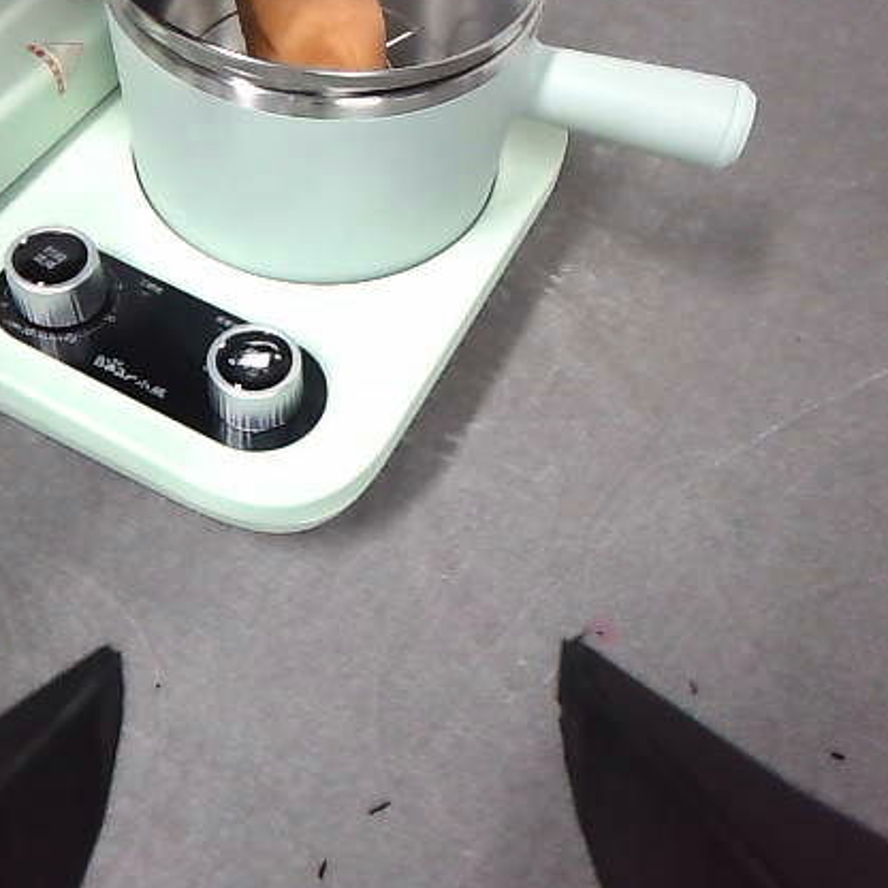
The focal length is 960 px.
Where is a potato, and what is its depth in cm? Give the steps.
Location: (304, 3)
Opposite edges: (238, 4), (381, 4)
Size in the image = 381 - 238 = 143 px
Real size: about 5.2 cm
Depth = focal length * real size / size in the image = 960 * 5.2 / 143 = 34.9 cm
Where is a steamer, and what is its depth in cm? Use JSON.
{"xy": [323, 161], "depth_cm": 32.0}
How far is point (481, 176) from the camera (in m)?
0.368
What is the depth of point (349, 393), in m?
0.346
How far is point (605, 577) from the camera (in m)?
0.374
